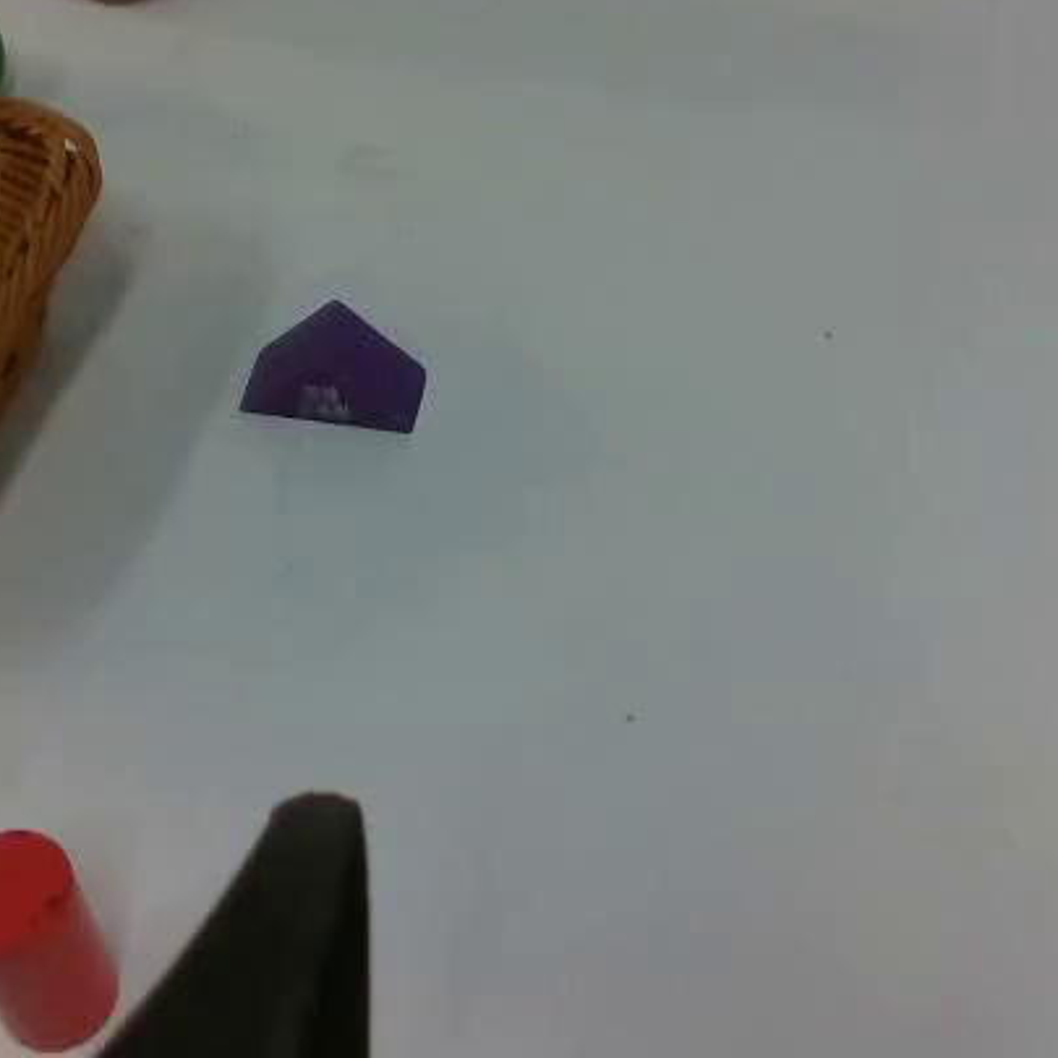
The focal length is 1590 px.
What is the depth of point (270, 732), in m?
0.442
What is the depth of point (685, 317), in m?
0.549
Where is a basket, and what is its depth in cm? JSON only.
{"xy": [48, 197], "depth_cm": 49.5}
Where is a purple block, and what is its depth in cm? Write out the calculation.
Location: (335, 372)
Edges: (260, 353), (424, 375)
Apparent size = sqrt((424 - 260)^2 + (375 - 353)^2) = 165 px
Real size ≈ 5.4 cm
Distance from the camera = focal length * real size / apparent size = 1590 * 5.4 / 165 = 52.0 cm
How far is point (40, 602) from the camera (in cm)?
47.4
